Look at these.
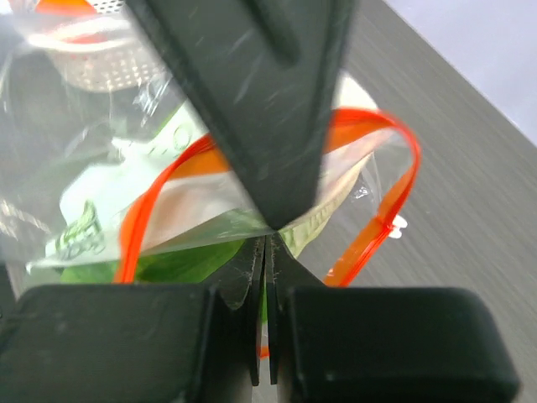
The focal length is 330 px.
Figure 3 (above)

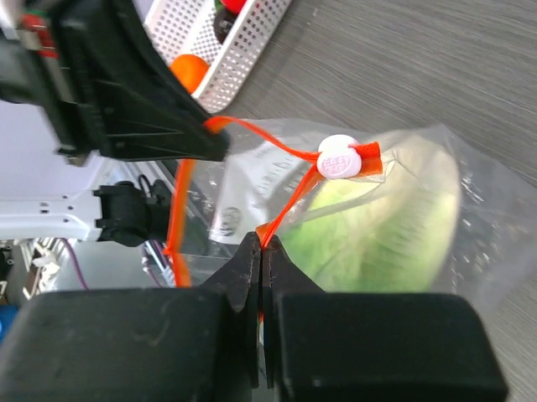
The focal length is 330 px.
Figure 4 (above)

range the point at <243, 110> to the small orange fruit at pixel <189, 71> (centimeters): 11.3
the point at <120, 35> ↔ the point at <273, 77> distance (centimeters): 35.6
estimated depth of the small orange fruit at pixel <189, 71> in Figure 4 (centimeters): 53.9
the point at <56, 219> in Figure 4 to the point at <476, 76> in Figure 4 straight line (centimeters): 52.9
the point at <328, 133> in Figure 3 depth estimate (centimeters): 7.6
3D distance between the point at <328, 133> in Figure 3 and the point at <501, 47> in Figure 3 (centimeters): 59.0
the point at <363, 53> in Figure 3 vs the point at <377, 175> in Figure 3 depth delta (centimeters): 12.2
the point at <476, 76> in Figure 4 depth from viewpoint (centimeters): 34.2
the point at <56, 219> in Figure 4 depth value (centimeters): 42.7
